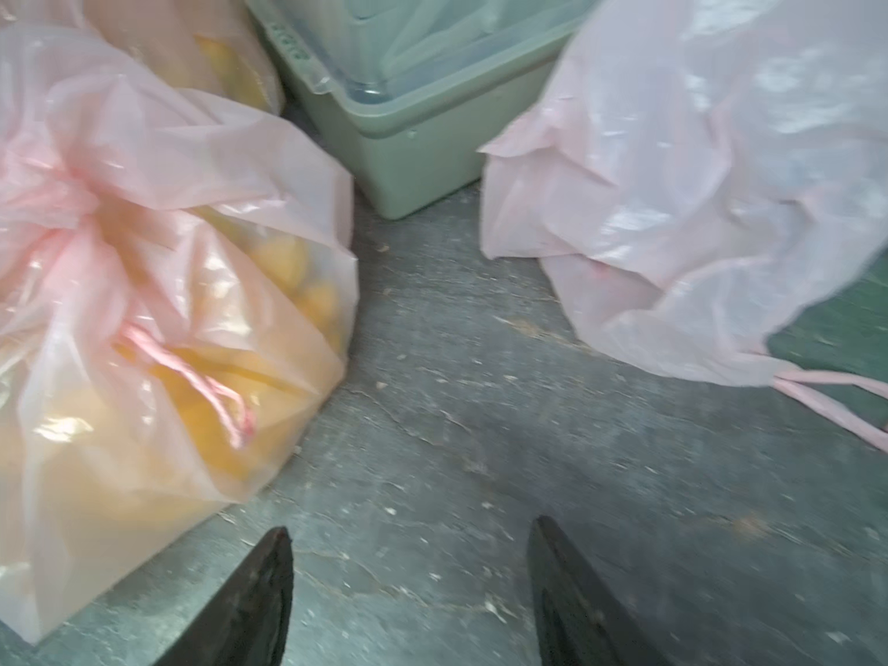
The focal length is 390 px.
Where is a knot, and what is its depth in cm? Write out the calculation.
Pixel: (63, 198)
Opposite edges: (44, 225), (46, 179)
Span in the image = √((46 − 44)² + (225 − 179)²) = 46 px
True span ≈ 1.6 cm
Distance from the camera = focal length × true span / span in the image = 390 × 1.6 / 46 = 13.6 cm
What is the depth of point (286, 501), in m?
0.24
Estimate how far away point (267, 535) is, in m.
0.09
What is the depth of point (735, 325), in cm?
20.2
